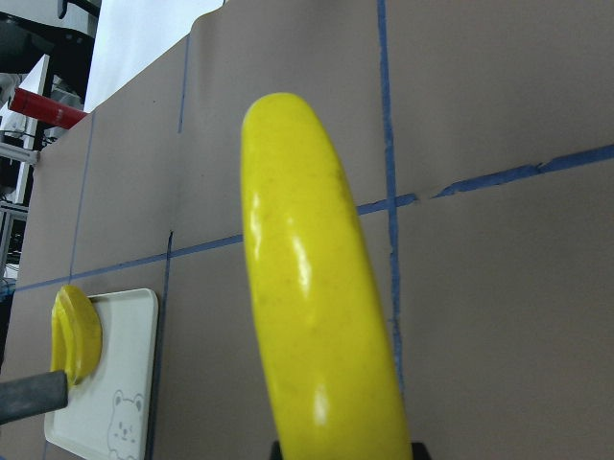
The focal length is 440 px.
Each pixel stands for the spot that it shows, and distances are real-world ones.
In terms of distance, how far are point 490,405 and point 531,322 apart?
0.07 meters

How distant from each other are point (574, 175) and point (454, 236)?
3.85 inches

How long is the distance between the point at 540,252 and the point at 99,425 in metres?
0.72

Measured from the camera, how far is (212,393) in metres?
0.55

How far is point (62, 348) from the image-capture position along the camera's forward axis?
829 millimetres

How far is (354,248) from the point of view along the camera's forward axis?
13.6 centimetres

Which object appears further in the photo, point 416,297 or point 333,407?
point 416,297

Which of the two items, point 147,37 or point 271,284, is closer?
point 271,284

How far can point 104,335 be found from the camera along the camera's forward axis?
2.554 feet

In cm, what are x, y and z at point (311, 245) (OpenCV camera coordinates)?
(0.1, 0.5, 13.1)

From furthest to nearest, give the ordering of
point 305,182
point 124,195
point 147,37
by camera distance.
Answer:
point 147,37 > point 124,195 > point 305,182

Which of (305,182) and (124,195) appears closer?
(305,182)

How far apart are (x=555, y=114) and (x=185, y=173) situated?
0.52 m

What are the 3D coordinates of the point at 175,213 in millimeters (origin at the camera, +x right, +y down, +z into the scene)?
(-208, -24, 694)

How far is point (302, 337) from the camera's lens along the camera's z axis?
122 millimetres

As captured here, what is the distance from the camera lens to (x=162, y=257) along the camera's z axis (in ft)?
2.28

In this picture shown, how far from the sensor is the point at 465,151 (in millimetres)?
379

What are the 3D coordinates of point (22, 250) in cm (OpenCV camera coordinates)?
(-78.8, 6.1, 122.0)

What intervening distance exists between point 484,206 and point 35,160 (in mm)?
1339

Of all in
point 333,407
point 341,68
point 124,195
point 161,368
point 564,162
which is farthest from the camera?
point 124,195

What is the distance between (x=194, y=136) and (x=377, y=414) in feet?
2.12

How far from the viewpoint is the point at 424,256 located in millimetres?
387

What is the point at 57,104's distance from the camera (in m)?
1.21
